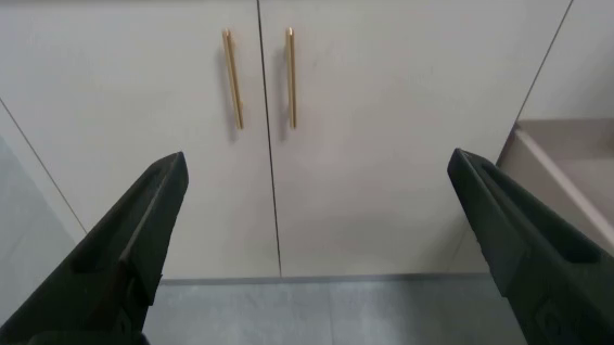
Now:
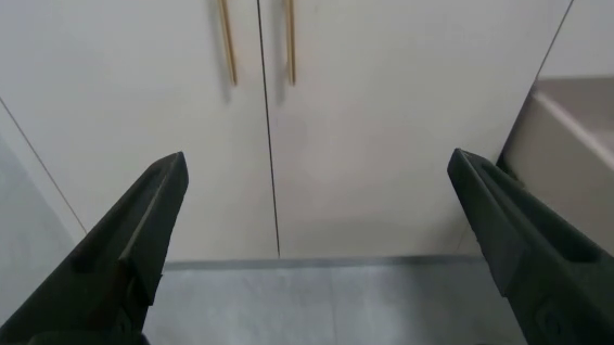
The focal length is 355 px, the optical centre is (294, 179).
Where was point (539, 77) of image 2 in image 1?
[521, 117]
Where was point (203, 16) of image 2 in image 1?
[212, 68]
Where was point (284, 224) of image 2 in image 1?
[285, 245]
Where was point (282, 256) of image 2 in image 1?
[283, 273]
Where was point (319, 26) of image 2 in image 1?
[318, 75]
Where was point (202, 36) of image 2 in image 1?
[211, 84]
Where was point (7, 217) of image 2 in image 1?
[28, 245]
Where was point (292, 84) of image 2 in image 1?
[293, 127]
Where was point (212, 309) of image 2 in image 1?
[216, 324]
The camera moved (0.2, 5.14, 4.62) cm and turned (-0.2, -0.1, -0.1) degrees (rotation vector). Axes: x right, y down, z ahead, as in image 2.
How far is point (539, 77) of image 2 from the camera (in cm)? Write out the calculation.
Same point in image 1: (521, 117)
Lens distortion: small
With the camera's turn undone = (521, 117) rotated by (0.2, 0.1, 0.1) degrees = (522, 116)
Parallax in y = 116 - 77 = 39 px
Pixels from centre = 116 - 179 = -63 px
Depth = (focal length · move down - pixels from centre · move ahead) / parallax = (355 · 5.14 - (-63) · 4.62) / 39 = (1824.7 - (-291.06)) / 39 = 2115.76 / 39 = 54.3 cm
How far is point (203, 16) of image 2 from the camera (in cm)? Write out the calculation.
Same point in image 1: (212, 68)
Lens distortion: small
With the camera's turn undone = (212, 68) rotated by (0.2, 0.1, 0.1) degrees = (213, 67)
Parallax in y = 67 - 16 = 51 px
Pixels from centre = 67 - 179 = -112 px
Depth = (focal length · move down - pixels from centre · move ahead) / parallax = (355 · 5.14 - (-112) · 4.62) / 51 = (1824.7 - (-517.44)) / 51 = 2342.14 / 51 = 45.9 cm
